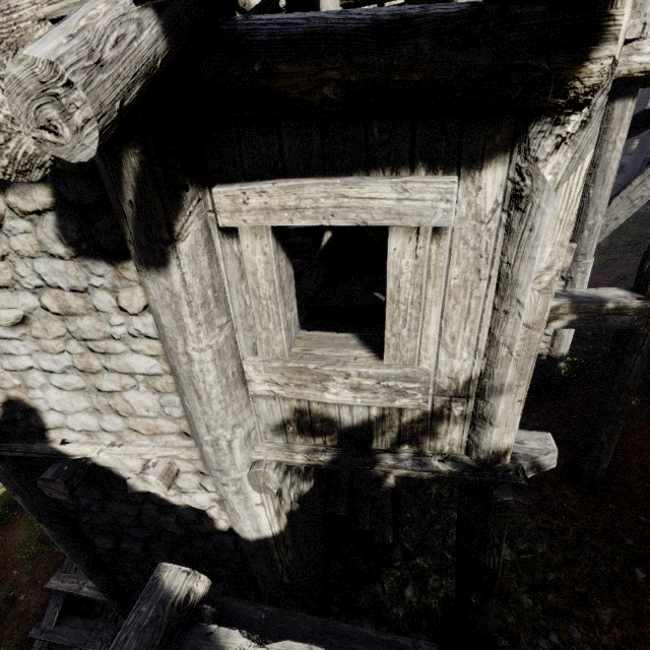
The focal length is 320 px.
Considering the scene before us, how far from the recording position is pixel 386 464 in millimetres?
2641

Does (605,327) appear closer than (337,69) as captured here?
No

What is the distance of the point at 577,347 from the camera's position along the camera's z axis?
8.23m

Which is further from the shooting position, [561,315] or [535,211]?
[561,315]

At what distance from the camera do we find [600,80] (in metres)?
1.35

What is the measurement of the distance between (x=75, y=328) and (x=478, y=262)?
2.95 m

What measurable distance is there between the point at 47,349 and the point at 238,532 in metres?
2.46

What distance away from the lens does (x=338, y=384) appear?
238 centimetres

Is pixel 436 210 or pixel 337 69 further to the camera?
pixel 436 210

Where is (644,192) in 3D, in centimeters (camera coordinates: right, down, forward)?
(537, -223, 546)

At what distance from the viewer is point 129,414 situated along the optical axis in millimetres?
2889

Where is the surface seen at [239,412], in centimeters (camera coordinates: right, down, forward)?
(-70, 72, 265)

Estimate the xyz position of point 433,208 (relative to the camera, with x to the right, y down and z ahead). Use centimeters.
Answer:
(57, -61, 171)

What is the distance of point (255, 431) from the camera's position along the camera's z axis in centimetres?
287

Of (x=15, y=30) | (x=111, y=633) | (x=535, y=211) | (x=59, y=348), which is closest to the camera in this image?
(x=15, y=30)

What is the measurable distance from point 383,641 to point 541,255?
8.75ft

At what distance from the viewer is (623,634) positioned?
4.17 meters

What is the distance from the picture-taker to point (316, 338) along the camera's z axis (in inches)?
105

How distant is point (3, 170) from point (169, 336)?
119cm

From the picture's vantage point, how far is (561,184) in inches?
61.6

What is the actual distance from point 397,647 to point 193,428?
2090 mm

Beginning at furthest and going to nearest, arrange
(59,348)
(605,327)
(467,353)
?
1. (605,327)
2. (59,348)
3. (467,353)

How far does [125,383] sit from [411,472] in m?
2.47
